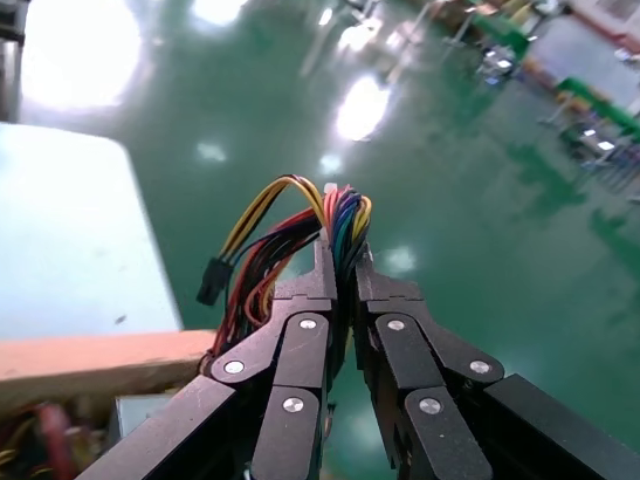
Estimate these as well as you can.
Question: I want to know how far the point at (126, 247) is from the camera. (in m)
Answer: 0.870

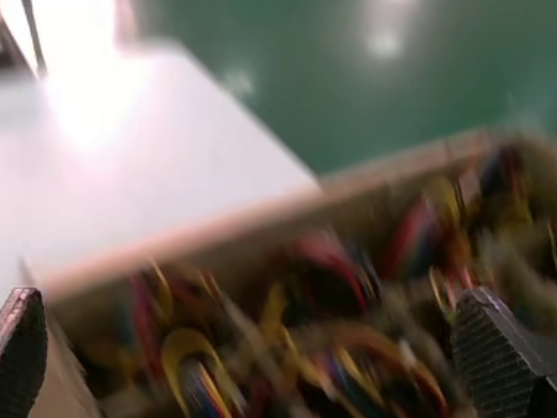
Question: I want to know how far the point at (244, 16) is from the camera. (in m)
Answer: 2.556

